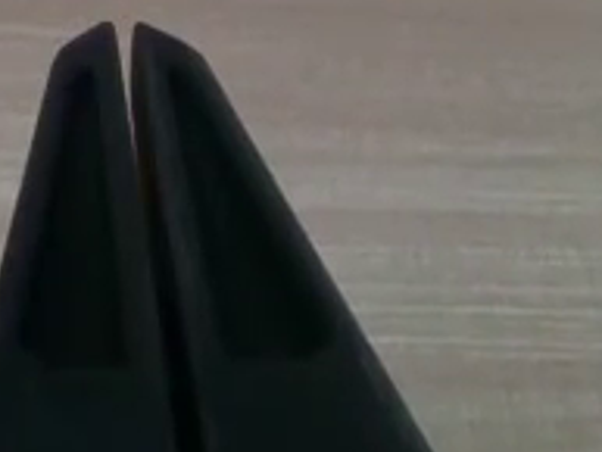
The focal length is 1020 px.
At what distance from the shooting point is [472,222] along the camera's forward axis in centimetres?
45.8

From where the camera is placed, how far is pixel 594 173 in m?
0.483

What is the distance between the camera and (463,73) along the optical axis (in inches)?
19.19

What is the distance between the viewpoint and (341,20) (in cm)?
48.3

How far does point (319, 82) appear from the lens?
0.467m

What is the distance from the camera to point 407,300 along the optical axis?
1.430 ft

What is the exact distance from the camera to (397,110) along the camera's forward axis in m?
0.471

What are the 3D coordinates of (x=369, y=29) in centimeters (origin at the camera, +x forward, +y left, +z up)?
(48.5, -3.0, 9.1)

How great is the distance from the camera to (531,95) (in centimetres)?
49.2

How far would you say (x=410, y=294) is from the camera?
438mm

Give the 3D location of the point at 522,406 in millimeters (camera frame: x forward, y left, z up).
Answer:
(429, -79, -67)
